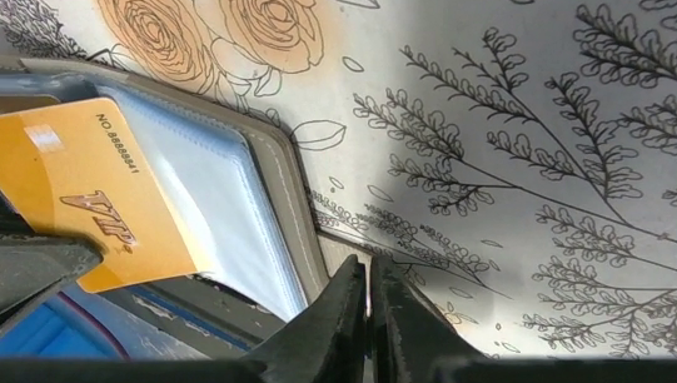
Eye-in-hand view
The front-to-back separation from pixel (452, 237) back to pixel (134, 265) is 3.6 in.
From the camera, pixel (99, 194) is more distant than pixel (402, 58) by 3.7 in.
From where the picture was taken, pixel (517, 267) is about 4.8 in away.
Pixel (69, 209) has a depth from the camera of 7.8 in.
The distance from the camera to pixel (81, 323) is 27.3 in.
